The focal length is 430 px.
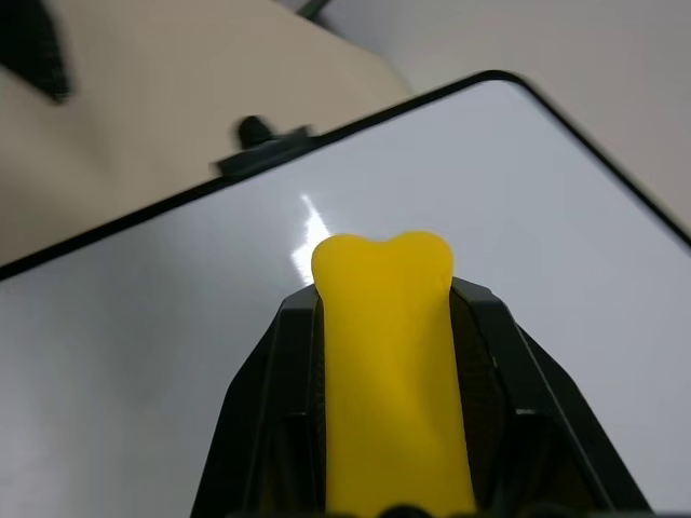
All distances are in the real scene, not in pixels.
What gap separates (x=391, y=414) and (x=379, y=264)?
3.2cm

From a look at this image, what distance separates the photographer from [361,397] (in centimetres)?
8.1

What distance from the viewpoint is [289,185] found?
0.128 metres

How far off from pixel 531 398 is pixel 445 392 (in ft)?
0.074

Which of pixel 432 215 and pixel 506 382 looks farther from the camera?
pixel 432 215

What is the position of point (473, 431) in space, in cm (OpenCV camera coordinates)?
(2.3, 3.0, 7.3)

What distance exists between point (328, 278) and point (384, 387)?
2.6 centimetres

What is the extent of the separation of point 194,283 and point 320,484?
0.216 feet

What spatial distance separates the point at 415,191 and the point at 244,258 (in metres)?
0.053

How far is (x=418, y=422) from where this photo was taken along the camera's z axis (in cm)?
7.9

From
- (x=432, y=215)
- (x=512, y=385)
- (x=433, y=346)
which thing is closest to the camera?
(x=512, y=385)

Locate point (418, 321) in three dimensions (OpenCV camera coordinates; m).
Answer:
(0.016, 0.013, 0.089)

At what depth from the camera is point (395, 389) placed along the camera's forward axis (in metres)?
0.082

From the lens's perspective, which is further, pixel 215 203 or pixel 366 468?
pixel 215 203

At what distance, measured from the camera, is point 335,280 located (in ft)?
0.309

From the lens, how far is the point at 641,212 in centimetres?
12.4

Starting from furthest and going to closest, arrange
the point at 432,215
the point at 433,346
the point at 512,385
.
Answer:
the point at 432,215 → the point at 433,346 → the point at 512,385

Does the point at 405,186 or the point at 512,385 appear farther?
the point at 405,186

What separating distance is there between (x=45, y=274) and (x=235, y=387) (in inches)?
3.09

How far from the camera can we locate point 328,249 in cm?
9.8

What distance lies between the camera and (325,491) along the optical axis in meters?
0.067

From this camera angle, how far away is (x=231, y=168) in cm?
12.7

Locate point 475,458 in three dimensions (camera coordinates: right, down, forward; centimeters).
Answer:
(2.3, 3.4, 7.2)
